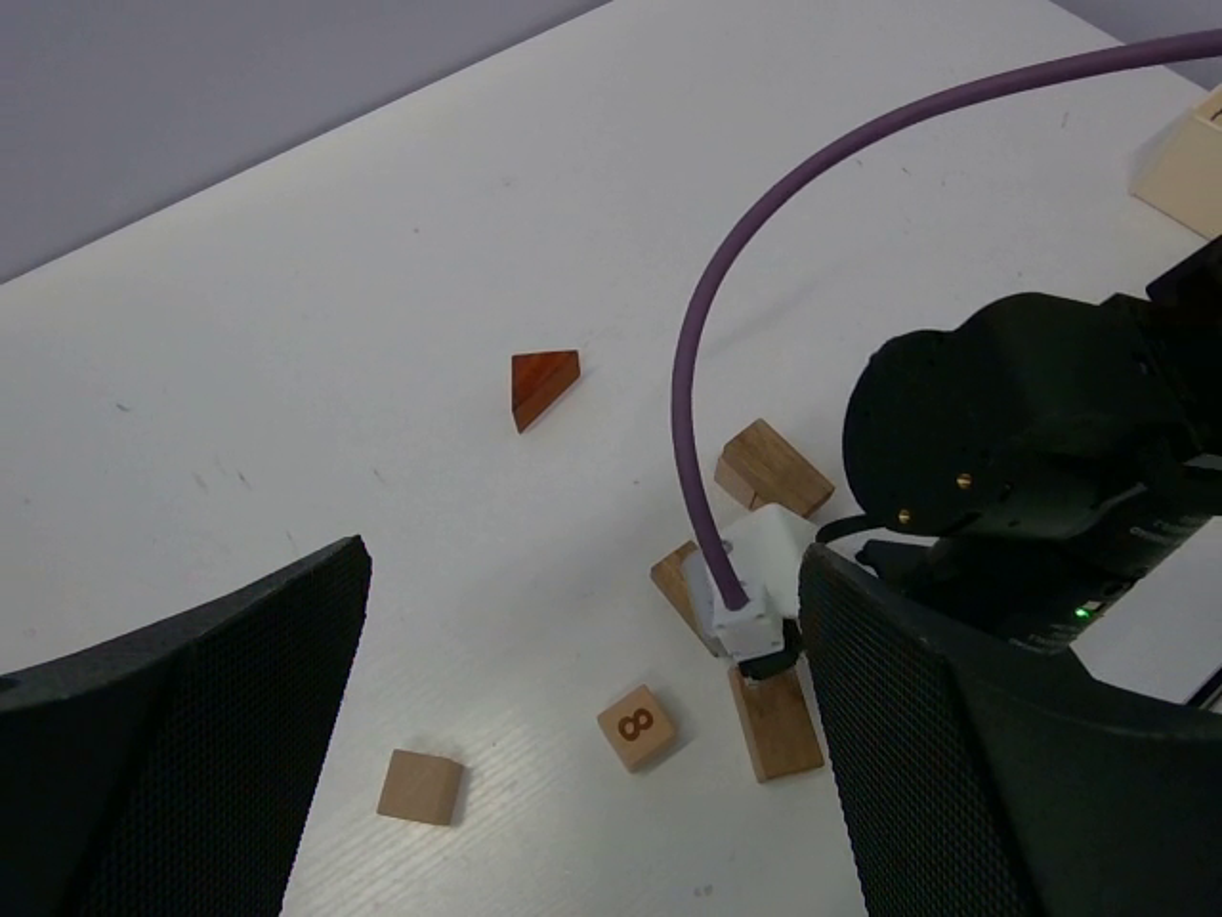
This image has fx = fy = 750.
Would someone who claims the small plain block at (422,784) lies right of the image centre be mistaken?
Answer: yes
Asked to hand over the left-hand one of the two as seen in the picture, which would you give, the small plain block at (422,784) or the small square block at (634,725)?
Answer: the small plain block
